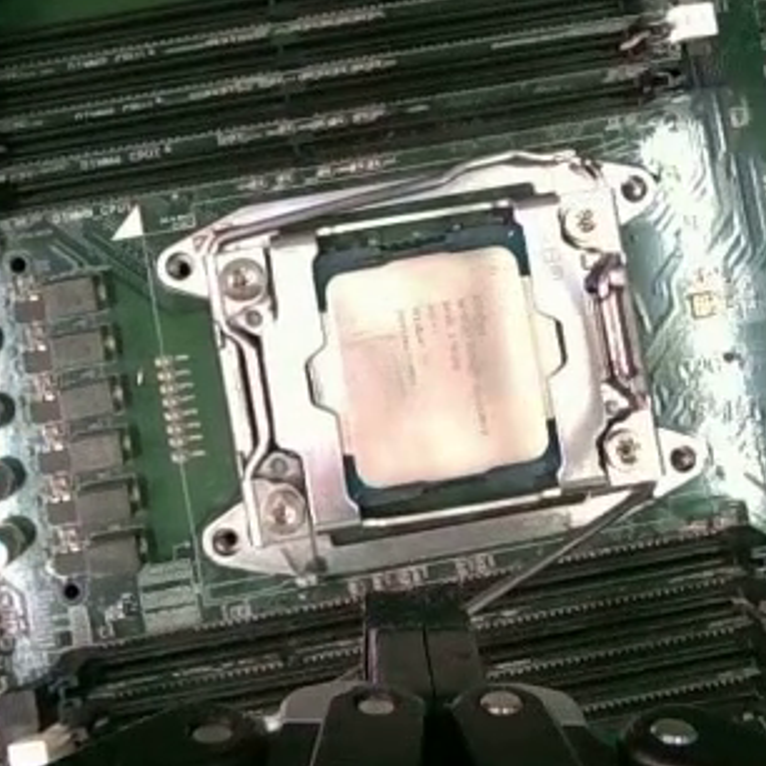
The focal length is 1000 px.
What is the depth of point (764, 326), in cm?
20.5
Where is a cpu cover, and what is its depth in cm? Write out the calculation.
Pixel: (439, 201)
Edge pixels: (227, 404), (635, 324)
Apparent size = √((635 - 227)² + (404 - 324)²) = 416 px
True size ≈ 8.2 cm
Distance = focal length × true size / apparent size = 1000 × 8.2 / 416 = 19.7 cm
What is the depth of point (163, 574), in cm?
19.8
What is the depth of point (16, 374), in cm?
19.9
